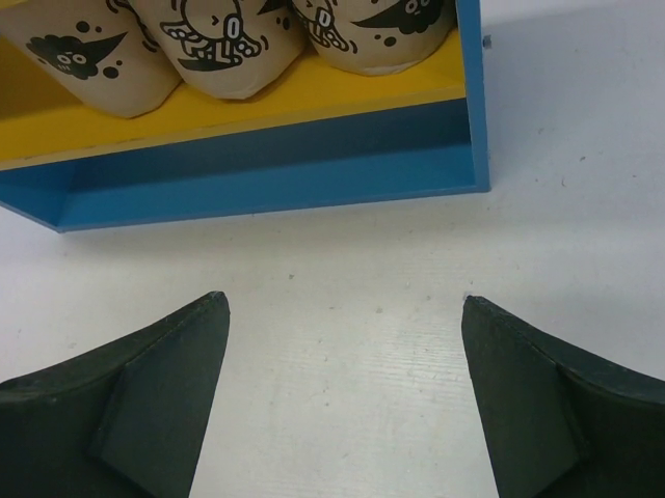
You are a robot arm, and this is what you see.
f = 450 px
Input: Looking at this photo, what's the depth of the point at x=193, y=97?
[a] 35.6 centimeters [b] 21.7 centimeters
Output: a
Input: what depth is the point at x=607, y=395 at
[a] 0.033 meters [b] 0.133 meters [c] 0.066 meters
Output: c
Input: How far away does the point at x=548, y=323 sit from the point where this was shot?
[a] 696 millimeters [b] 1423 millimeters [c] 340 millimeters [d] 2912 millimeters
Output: c
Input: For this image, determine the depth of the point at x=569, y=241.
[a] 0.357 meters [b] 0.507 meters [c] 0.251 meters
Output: a
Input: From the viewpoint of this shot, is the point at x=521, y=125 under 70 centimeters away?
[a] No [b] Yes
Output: b
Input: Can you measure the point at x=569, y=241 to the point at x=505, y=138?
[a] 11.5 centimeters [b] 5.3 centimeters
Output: a
